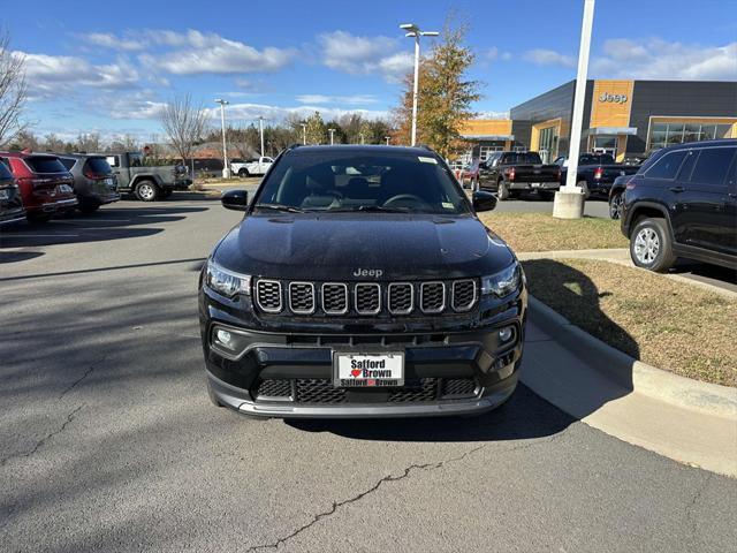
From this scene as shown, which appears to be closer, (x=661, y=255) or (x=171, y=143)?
(x=661, y=255)

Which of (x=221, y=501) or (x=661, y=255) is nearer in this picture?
(x=221, y=501)

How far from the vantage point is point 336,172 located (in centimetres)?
437

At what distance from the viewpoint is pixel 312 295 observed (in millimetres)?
2674

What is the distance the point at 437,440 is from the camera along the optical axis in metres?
3.21

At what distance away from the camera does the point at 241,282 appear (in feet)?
9.07

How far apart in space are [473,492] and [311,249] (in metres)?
1.55

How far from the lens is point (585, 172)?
66.9ft

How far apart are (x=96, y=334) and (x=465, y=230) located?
367 centimetres

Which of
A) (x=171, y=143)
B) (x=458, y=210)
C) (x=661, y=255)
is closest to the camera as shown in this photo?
(x=458, y=210)

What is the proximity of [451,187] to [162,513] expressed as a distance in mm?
3115

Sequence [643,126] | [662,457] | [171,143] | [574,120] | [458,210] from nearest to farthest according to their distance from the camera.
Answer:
1. [662,457]
2. [458,210]
3. [574,120]
4. [171,143]
5. [643,126]

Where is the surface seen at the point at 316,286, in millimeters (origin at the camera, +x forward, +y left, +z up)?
(2678, 267, -50)

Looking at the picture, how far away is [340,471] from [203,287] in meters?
1.29

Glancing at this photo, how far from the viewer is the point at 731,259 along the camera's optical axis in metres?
5.75

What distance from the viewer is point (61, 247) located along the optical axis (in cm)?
998

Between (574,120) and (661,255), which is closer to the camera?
(661,255)

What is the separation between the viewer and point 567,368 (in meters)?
4.29

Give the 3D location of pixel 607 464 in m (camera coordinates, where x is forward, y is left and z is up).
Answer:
(3.00, -1.36, -1.07)

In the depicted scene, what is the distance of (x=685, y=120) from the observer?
5103 centimetres

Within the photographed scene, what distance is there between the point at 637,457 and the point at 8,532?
10.7 feet

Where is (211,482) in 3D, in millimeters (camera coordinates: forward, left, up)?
(2783, 832, -1088)

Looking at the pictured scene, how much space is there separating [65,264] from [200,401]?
5.99m
